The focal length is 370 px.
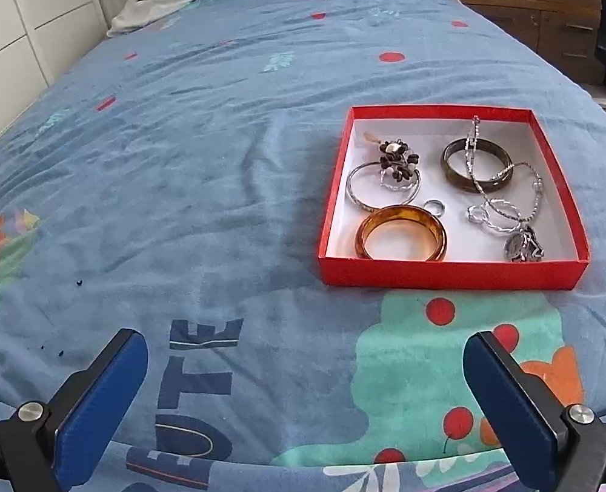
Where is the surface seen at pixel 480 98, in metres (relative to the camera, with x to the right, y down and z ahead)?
(0.230, -0.187, 0.416)

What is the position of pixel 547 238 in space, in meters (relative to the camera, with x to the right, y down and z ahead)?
(0.203, -0.003, 0.263)

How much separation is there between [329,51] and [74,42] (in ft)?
5.449

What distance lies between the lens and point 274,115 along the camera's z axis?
1.474ft

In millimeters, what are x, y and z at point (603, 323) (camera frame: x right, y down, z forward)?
(211, 59, 196)

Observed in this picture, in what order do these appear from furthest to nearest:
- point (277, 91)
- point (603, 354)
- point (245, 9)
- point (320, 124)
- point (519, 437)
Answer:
point (245, 9)
point (277, 91)
point (320, 124)
point (603, 354)
point (519, 437)

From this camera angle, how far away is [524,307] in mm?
227

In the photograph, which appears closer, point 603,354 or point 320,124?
point 603,354

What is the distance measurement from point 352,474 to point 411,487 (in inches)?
1.42

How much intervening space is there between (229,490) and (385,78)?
0.521m

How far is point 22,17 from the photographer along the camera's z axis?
3.459 ft

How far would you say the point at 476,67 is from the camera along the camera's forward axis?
483 millimetres

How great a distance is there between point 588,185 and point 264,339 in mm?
334

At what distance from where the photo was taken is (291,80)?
53.5cm

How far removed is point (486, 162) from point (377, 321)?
0.681ft

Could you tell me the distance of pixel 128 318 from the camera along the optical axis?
0.288m

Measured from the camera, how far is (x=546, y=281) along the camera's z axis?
226 mm

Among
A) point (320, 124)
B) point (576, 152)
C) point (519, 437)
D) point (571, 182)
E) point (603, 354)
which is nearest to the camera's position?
point (519, 437)

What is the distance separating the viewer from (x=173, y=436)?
226mm

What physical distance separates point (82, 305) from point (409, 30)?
2.484 feet

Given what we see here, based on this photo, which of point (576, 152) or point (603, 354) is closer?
point (603, 354)

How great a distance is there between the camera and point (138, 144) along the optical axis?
18.72 inches

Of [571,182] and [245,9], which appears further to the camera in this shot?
[245,9]
